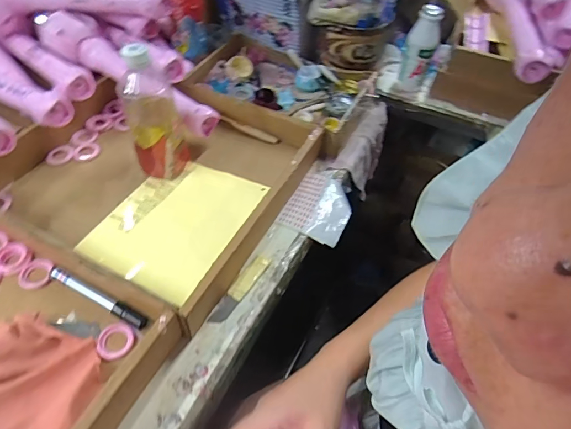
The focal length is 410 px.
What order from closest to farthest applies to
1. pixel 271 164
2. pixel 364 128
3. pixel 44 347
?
pixel 44 347, pixel 271 164, pixel 364 128

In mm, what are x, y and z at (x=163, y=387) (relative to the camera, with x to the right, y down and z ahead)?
(-124, 175, 420)

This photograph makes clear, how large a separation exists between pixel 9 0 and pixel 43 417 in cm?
63.9

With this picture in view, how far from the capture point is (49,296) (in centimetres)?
47.1

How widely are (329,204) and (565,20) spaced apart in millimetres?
480

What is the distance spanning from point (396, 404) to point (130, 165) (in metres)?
0.478

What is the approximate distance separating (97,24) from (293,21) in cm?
33.3

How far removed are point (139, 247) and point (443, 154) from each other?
2.398 feet

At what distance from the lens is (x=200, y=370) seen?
435 millimetres

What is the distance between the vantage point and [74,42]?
65.1cm

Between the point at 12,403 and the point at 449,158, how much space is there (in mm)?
901

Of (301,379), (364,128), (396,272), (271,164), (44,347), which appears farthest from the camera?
(396,272)

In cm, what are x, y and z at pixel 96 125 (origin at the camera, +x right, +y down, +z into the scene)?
(-30.8, -14.5, 66.1)

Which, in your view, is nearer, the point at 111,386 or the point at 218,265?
the point at 111,386

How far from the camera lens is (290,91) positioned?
29.54 inches

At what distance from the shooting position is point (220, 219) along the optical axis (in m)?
0.540

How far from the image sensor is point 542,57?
0.595 m

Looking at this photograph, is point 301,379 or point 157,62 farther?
point 157,62

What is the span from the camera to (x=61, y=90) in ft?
1.898

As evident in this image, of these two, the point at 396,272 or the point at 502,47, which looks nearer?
the point at 502,47

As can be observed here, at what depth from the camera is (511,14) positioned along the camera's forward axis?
0.767m

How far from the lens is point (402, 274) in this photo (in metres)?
1.161

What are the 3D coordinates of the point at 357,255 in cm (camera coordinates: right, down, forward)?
(19.6, 11.0, 112.3)
